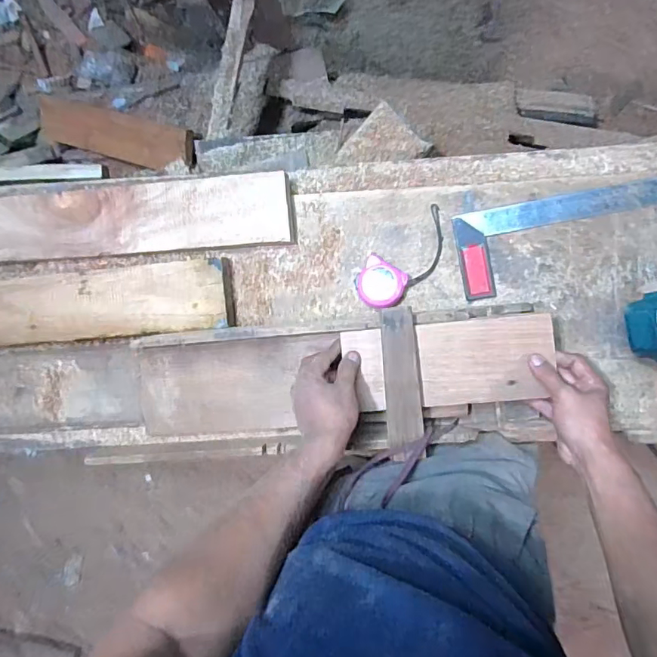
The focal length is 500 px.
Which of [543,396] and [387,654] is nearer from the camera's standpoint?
[387,654]

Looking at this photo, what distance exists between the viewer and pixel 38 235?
0.83 meters

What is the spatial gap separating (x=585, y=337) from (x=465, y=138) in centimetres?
57.4

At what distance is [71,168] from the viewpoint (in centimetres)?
130.8

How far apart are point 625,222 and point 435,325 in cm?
31.3

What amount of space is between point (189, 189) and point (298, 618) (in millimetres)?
599

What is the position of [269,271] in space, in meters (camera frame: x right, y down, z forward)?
(-0.089, -0.090, 0.771)

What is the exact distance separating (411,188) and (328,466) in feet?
1.36

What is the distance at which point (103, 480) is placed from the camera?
154.3 cm

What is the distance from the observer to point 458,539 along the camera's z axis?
17.48 inches

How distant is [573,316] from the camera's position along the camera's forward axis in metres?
0.69

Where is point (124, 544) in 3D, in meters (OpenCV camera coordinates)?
(-0.588, 0.621, 1.550)

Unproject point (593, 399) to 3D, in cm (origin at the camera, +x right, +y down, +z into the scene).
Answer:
(30.1, 7.9, 55.4)

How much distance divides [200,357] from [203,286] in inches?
4.41

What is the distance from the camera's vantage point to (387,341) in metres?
0.62

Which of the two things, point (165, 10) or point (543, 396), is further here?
point (165, 10)

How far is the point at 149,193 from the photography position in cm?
77.2

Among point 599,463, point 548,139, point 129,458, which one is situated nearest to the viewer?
point 599,463

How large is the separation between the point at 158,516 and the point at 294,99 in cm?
122.5

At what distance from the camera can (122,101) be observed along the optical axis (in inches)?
46.39

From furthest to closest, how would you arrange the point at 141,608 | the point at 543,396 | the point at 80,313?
the point at 80,313 → the point at 543,396 → the point at 141,608

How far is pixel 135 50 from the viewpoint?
5.092 ft

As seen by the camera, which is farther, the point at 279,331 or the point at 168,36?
the point at 168,36
